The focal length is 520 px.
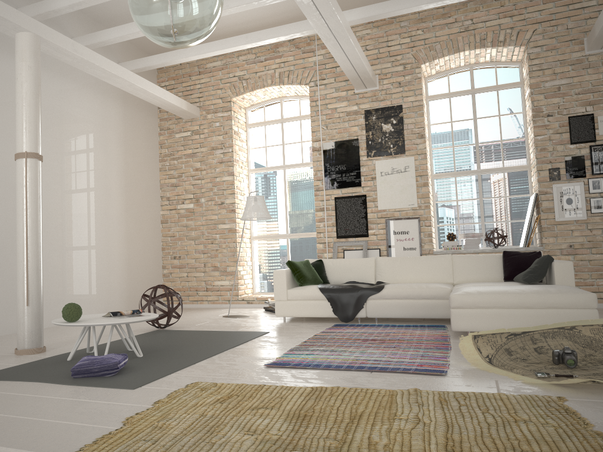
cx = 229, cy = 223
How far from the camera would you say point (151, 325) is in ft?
21.0

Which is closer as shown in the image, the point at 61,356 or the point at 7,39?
the point at 61,356

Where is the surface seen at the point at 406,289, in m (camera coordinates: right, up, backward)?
(2.04, -0.77, -6.05)

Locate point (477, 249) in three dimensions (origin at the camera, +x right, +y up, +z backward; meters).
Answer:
(3.60, -0.39, -7.63)

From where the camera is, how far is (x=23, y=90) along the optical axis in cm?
508

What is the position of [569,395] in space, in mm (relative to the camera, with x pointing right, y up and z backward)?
(1836, -929, -2834)

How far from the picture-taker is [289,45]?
9055 millimetres

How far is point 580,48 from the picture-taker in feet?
23.8

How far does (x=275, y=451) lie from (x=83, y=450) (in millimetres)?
820

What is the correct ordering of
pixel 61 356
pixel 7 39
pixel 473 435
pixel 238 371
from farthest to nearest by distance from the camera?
pixel 7 39 → pixel 61 356 → pixel 238 371 → pixel 473 435

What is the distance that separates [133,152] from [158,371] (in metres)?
6.02

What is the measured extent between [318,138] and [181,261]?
332cm

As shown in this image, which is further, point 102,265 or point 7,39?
point 102,265

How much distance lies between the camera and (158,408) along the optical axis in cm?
286

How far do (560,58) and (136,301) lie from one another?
7.43 metres

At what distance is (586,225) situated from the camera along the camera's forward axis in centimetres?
713

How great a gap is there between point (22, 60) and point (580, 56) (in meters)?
7.23

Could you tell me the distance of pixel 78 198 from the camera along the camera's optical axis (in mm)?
7869

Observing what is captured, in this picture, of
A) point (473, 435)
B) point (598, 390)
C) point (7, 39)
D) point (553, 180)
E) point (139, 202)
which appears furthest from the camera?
point (139, 202)

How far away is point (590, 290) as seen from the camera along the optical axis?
7.06 meters

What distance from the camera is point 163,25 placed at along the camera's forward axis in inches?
102

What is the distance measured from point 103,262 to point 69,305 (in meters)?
4.08

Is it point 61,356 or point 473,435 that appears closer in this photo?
point 473,435
